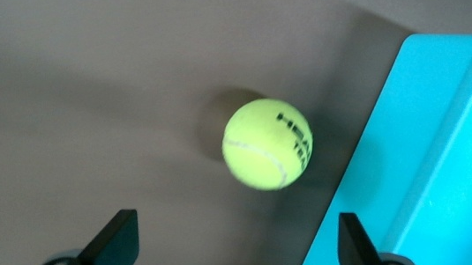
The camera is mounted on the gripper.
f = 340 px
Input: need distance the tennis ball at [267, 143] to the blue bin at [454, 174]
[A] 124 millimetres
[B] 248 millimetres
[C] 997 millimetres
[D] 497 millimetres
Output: [B]
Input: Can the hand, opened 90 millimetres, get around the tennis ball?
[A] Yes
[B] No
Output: [A]
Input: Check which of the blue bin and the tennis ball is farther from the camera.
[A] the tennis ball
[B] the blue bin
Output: [B]
